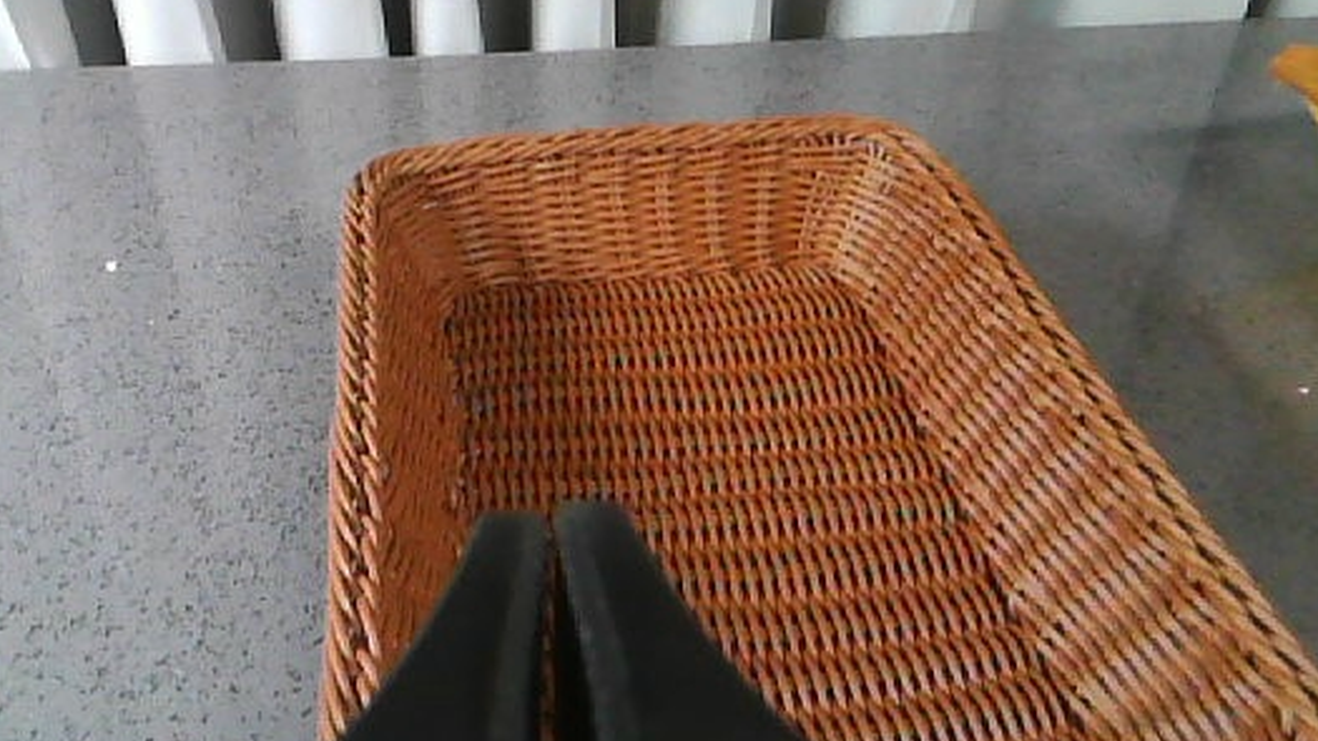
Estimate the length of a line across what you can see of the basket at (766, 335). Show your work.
Real size ~ 26.9 cm
Edges: (342, 366), (1257, 589)
Size in pixels = sqrt((1257 - 342)**2 + (589 - 366)**2) = 942 px
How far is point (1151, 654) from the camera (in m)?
0.341
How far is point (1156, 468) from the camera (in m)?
0.363
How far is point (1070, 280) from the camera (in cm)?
54.6
